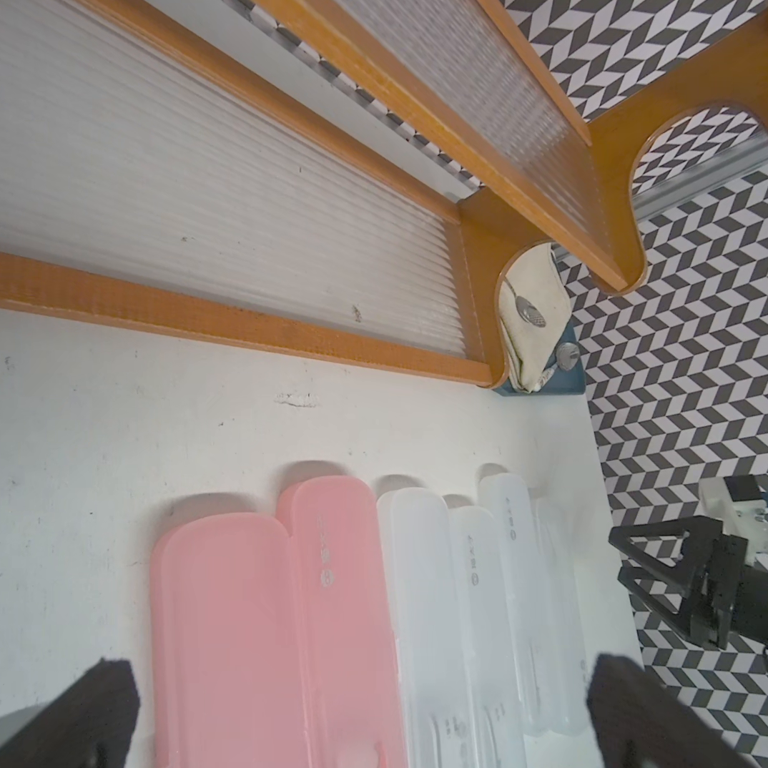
From the lens, the pink cases at [264, 645] is about 257 mm away.
In the left-right direction, the pink cases at [264, 645] is displaced from the claw by 39 mm left.
